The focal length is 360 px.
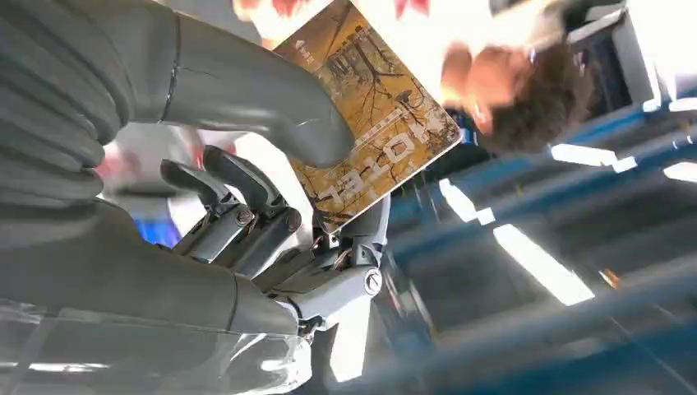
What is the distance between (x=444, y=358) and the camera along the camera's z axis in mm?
2200

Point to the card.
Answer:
(374, 124)

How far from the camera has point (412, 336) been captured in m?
2.211
